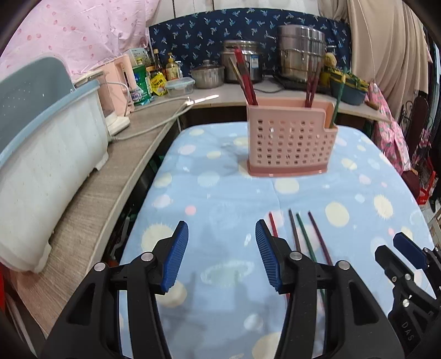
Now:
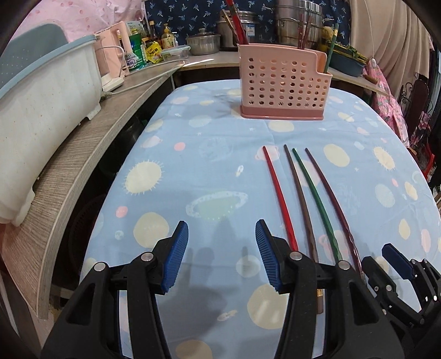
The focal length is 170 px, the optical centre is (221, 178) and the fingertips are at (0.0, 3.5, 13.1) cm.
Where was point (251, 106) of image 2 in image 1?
[258, 165]
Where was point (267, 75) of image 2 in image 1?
[275, 136]
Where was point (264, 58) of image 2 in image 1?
[273, 119]
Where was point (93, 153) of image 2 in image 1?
[109, 219]
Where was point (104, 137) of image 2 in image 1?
[117, 202]
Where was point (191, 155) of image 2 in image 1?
[202, 221]
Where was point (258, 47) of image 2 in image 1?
[267, 109]
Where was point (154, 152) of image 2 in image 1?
[165, 214]
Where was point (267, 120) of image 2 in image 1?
[273, 179]
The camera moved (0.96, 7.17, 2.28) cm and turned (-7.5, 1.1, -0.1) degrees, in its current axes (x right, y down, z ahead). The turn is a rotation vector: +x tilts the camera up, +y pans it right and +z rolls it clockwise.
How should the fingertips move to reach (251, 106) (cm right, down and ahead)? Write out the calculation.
In image 1: (258, 165)
Lens distortion: too large to triangulate
Estimated depth: about 30.5 cm
Right of the camera: about 5.9 cm
Down from the camera: about -14.1 cm
Offset = (right, down, depth) - fingertips = (5.9, -14.1, 30.5) - (0.0, 3.5, 13.1) = (5.9, -17.6, 17.4) cm
Between the fingers? no
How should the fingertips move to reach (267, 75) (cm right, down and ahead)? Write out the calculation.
In image 1: (275, 136)
Lens distortion: too large to triangulate
Estimated depth: about 25.0 cm
Right of the camera: about 8.1 cm
Down from the camera: about -18.1 cm
Offset = (right, down, depth) - fingertips = (8.1, -18.1, 25.0) - (0.0, 3.5, 13.1) = (8.1, -21.6, 11.9) cm
Between the fingers? no
